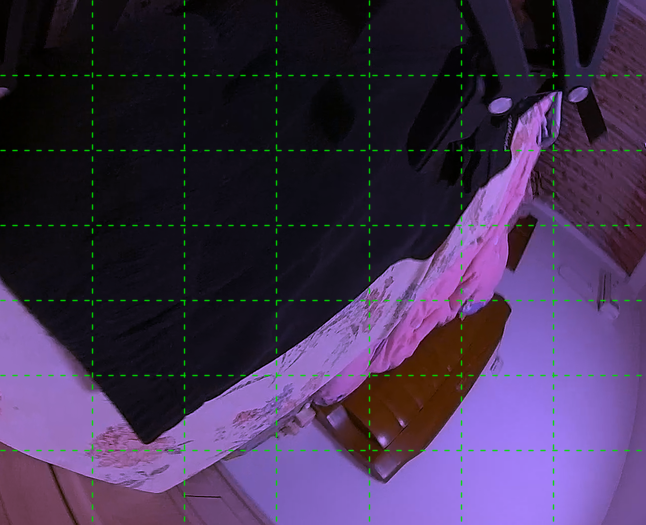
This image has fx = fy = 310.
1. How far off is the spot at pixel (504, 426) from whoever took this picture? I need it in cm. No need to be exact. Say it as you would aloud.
one hundred seventy-two centimetres
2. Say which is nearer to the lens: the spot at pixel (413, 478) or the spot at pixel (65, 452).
the spot at pixel (65, 452)
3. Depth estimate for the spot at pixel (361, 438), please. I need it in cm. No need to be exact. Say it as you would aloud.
one hundred fifty-five centimetres
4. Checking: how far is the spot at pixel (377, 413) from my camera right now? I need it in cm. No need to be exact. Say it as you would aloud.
one hundred sixty-one centimetres
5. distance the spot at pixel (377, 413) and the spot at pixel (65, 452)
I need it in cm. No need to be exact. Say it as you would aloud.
one hundred seventy-one centimetres
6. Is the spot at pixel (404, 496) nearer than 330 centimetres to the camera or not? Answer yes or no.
yes
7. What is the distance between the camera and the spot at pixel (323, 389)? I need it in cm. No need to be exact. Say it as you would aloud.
one hundred forty centimetres
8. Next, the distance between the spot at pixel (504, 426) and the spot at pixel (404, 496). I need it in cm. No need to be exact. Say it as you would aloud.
ninety centimetres
